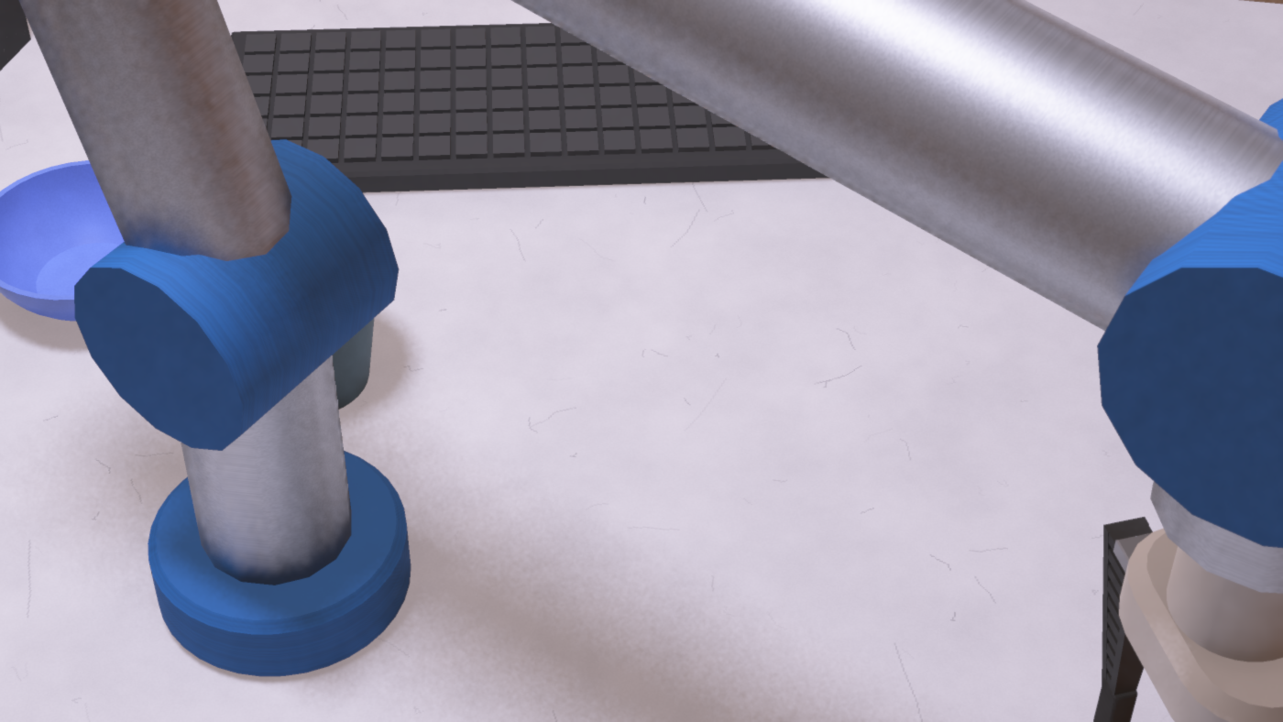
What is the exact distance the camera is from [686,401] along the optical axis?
98.8 cm

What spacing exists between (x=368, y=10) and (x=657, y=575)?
1.471 feet

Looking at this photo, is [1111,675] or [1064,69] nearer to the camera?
[1064,69]

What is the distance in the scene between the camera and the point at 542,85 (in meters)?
1.135

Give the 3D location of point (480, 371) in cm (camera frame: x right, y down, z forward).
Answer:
(-7.5, 0.5, 100.1)

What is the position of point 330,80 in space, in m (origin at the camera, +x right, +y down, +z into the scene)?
(-0.165, -0.149, 1.136)

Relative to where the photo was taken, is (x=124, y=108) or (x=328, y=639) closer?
(x=124, y=108)

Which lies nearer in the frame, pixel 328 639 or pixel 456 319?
pixel 328 639

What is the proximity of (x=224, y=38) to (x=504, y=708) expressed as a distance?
0.967 ft

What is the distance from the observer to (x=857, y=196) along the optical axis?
3.599ft

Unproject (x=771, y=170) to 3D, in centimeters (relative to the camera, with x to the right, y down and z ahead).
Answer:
(6.7, -9.8, 109.9)

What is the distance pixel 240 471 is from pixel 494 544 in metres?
0.145

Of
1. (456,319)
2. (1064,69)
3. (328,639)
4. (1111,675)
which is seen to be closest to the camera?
(1064,69)

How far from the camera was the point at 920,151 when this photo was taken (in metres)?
0.519

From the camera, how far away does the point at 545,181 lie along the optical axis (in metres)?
1.095

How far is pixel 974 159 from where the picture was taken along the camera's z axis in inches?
20.17

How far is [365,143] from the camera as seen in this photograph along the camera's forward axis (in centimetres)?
109.7

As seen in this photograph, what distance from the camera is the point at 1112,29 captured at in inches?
47.49

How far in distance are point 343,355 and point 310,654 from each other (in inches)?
6.02

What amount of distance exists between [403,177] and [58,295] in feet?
0.594

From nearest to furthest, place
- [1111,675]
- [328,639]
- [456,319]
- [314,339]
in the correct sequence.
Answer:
[1111,675] < [314,339] < [328,639] < [456,319]

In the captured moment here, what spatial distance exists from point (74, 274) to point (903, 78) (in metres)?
0.625

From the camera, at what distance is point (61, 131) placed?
112.9cm
